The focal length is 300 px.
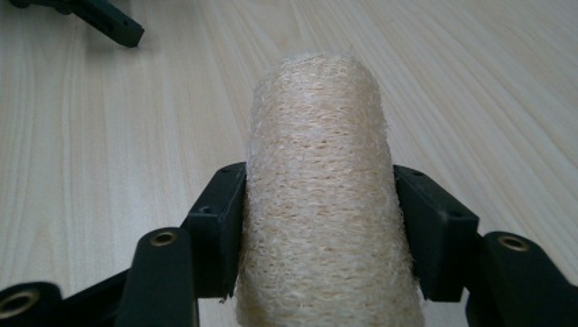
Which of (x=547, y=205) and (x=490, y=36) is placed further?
(x=490, y=36)

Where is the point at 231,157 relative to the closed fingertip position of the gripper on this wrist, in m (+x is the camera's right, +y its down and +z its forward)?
(-0.044, -0.010, 0.068)

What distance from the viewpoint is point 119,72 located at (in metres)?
0.220

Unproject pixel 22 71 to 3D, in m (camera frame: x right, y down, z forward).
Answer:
(-0.203, -0.070, 0.225)

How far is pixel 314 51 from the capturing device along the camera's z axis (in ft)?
0.733

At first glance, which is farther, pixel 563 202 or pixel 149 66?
pixel 149 66

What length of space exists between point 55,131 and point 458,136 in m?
0.261

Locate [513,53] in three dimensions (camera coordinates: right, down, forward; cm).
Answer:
(16.6, -8.1, 21.7)

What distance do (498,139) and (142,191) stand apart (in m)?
0.217

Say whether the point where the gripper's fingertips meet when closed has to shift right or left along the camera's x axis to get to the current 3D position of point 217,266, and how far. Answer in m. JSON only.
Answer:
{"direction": "left", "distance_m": 0.025}

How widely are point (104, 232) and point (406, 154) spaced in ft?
0.583

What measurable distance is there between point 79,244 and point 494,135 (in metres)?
0.249

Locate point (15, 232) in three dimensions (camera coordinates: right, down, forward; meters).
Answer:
(-0.150, 0.038, 0.162)

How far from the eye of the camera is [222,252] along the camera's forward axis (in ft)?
0.225

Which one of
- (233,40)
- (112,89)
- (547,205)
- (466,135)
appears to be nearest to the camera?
(547,205)

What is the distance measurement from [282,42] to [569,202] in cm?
20.7

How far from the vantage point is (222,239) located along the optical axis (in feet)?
0.223

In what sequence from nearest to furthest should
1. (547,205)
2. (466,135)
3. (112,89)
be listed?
(547,205), (466,135), (112,89)

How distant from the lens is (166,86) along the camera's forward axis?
0.212 meters

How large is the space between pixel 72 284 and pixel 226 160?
0.329 feet

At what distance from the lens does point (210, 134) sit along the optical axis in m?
0.190

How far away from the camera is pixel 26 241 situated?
6.26 inches

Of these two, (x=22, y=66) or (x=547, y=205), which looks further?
(x=22, y=66)

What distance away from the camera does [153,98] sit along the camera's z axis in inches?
8.12

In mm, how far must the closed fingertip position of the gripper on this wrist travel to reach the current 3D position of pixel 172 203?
94

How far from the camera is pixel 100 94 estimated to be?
21.0 centimetres

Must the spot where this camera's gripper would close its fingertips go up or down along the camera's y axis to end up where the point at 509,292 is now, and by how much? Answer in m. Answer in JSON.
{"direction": "down", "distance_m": 0.016}
